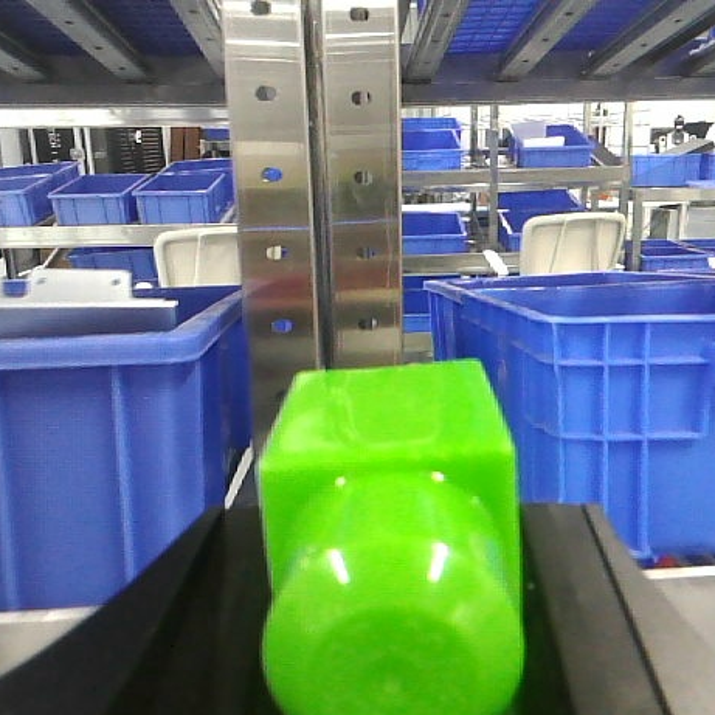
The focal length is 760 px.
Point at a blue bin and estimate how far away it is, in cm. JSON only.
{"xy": [67, 456], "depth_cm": 40.0}
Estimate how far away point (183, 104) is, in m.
1.03
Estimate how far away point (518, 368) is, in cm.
53.0
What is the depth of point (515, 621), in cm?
7.9
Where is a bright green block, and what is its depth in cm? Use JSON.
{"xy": [394, 639], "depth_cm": 7.6}
